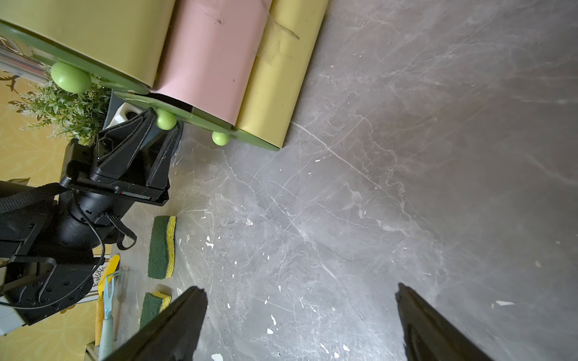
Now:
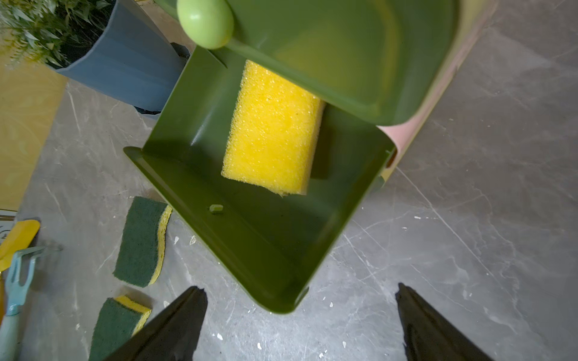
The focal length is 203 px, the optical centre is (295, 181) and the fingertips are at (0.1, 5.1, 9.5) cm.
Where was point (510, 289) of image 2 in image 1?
[396, 194]
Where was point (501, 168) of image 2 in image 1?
[375, 87]
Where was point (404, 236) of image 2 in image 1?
[310, 180]
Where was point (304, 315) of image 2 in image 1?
[252, 271]
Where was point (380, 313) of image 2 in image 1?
[300, 253]
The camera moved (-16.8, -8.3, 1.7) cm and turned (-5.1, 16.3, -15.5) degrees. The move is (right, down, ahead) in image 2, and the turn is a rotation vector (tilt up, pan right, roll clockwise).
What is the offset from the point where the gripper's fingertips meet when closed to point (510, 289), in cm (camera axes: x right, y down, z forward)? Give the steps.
Match in image 1: (396, 194)
Lens distortion: small
Without the rotation = (396, 194) rotated by (5.1, -16.3, 15.5) degrees = (328, 192)
Parallax in x = 328 - 510 = -182 px
Pixels from centre = 328 - 295 = 33 px
Depth = (focal length * move right - pixels from centre * move ahead) / parallax = (203 * (-16.8) - 33 * 1.7) / (-182) = (-3410.4 - 56.1) / (-182) = -3466.5 / (-182) = 19.0 cm
Right of the camera ~ 20.2 cm
Down from the camera ~ 9.5 cm
From the fingertips = (right, down, depth) - fingertips = (20.2, 9.5, 19.0) - (0.1, 5.1, 9.5) = (20.1, 4.4, 9.5) cm
Between the fingers? no
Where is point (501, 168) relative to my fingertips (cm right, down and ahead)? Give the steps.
Match in image 1: (375, 87)
Lens distortion: small
Without the rotation = (375, 87) rotated by (5.1, -16.3, 15.5) degrees = (339, 90)
Parallax in x = 339 - 501 = -162 px
Pixels from centre = 339 - 295 = 44 px
Depth = (focal length * move right - pixels from centre * move ahead) / parallax = (203 * (-16.8) - 44 * 1.7) / (-162) = (-3410.4 - 74.8) / (-162) = -3485.2 / (-162) = 21.5 cm
Right of the camera = (x - centre x) * depth / focal length = (501 - 295) * 21.5 / 203 = 21.8 cm
Down from the camera = (y - centre y) * depth / focal length = (168 - 181) * 21.5 / 203 = -1.4 cm
From the fingertips = (right, down, depth) - fingertips = (21.8, -1.4, 21.5) - (0.1, 5.1, 9.5) = (21.7, -6.5, 12.0) cm
Between the fingers? no
